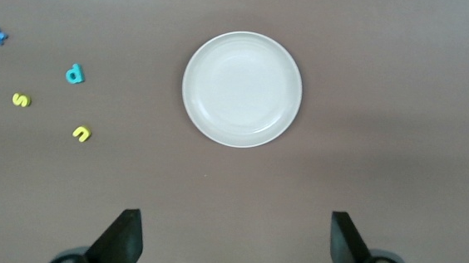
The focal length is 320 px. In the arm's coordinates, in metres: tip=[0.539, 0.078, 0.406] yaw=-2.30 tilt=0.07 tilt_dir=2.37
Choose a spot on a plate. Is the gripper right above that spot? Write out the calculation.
Plate: pixel (243, 87)
Going straight down, the gripper lands at: (252, 94)
Offset right in the image ≈ -0.016 m
Offset up in the image ≈ 0.011 m
Image right, in the arm's axes = (cos(yaw), sin(yaw)) = (cos(-2.30), sin(-2.30)) = (-0.666, -0.746)
Image up, in the arm's axes = (-sin(yaw), cos(yaw)) = (0.746, -0.666)
Move = offset right · image right + offset up · image up = -0.016 · (-0.666, -0.746) + 0.011 · (0.746, -0.666) = (0.019, 0.005) m
Goal = tip + move = (0.539, 0.078) + (0.019, 0.005) = (0.558, 0.083) m
Distance to move = √(0.019² + 0.005²) = 0.01965 m
Lined up (within 0.02 m)? 0.01965 < 0.02, so yes
